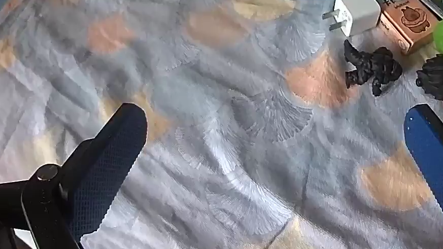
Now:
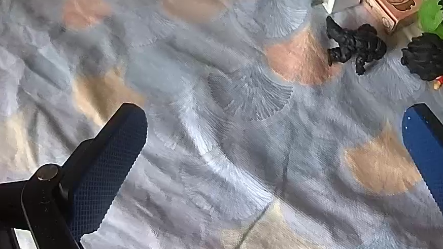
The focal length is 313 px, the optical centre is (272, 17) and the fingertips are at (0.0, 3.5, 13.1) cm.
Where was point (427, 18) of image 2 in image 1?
[441, 39]
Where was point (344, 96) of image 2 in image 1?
[361, 117]
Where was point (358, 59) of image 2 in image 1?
[374, 81]
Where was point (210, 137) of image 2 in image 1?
[234, 158]
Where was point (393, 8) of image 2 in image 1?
[408, 31]
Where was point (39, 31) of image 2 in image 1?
[65, 54]
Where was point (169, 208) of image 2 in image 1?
[194, 224]
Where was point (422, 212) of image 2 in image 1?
[434, 227]
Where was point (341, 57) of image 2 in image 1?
[358, 80]
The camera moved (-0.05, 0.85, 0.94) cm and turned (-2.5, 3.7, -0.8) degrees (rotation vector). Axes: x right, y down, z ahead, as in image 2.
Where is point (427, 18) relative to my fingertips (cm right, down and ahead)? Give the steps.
Match in image 1: (441, 39)
Lens distortion: too large to triangulate
Depth by eye ≈ 21.2 cm
Right of the camera ≈ 11.5 cm
Down from the camera ≈ 0.1 cm
From the fingertips = (right, down, depth) − fingertips = (11.5, 0.1, 21.2) − (0.0, 3.5, 13.1) = (11.5, -3.4, 8.1) cm
Between the fingers? no
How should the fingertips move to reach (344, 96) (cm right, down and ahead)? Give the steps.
Match in image 1: (361, 117)
Lens distortion: small
With the camera's turn undone = (361, 117) rotated by (2.5, -3.7, 0.8) degrees = (337, 102)
Disparity in x = 337 − 344 = -7 px, too small to triangulate
Depth by eye ≈ 19.7 cm
Right of the camera ≈ 4.7 cm
Down from the camera ≈ 5.2 cm
From the fingertips = (right, down, depth) − fingertips = (4.7, 5.2, 19.7) − (0.0, 3.5, 13.1) = (4.7, 1.7, 6.6) cm
Between the fingers? no
